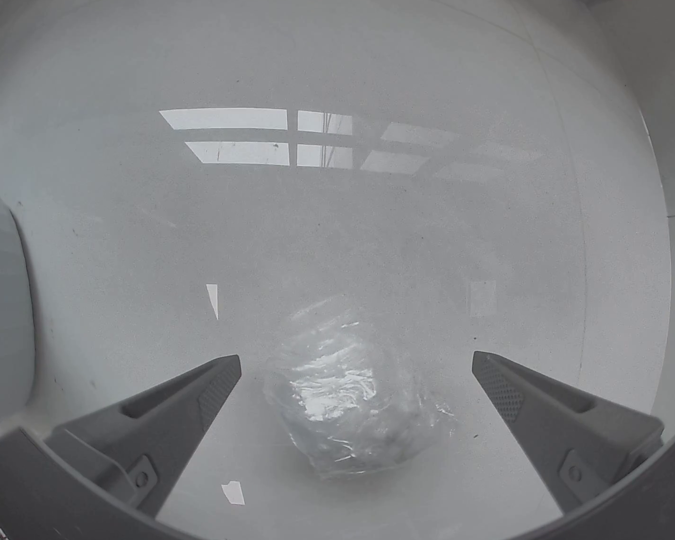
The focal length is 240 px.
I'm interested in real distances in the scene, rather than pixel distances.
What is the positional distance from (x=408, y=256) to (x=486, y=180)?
9.0 cm

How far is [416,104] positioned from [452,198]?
7.7 cm

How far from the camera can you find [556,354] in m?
0.161

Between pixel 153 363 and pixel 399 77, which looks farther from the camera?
pixel 399 77

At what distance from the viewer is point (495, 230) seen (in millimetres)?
158

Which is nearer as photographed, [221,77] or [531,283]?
[221,77]

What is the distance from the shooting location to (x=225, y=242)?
136 mm

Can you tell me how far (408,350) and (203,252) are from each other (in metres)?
0.136

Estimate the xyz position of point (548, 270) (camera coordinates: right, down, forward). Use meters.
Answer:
(0.176, 0.006, 0.164)

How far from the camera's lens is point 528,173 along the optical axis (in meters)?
0.164

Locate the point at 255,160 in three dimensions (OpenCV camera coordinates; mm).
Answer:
(-52, -66, 138)

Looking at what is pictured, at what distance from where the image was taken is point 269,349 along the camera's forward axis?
0.135 m

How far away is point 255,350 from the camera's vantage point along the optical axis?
0.443ft

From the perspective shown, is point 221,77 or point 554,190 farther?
point 554,190

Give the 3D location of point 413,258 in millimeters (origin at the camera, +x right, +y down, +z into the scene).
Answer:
(48, -7, 150)

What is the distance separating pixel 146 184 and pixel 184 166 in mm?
29

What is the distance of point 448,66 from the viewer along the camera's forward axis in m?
0.156

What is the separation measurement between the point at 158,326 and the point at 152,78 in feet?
0.583

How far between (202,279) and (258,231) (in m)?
0.043

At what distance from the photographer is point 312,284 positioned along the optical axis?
0.465ft

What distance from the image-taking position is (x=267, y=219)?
139mm
